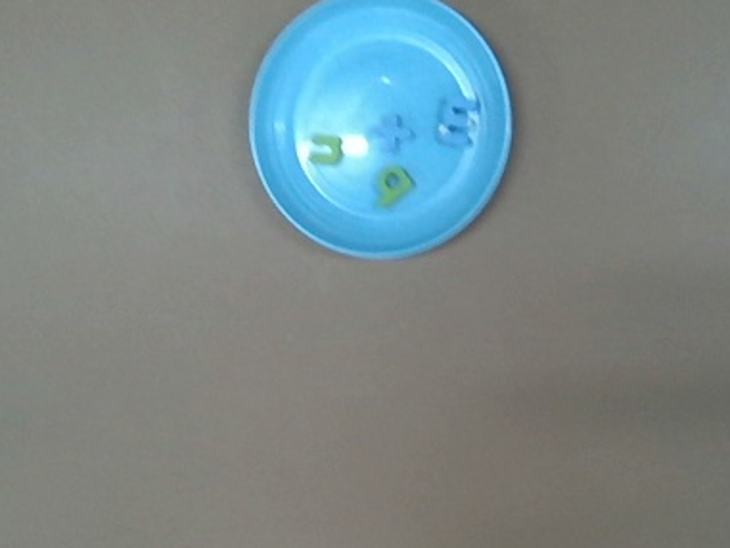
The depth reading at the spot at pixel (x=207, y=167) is 24 inches.
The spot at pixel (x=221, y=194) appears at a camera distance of 24 inches.
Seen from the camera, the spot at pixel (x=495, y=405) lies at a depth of 24 inches.
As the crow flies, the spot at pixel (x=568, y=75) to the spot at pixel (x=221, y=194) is 11 inches.
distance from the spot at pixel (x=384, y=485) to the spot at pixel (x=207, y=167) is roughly 12 inches
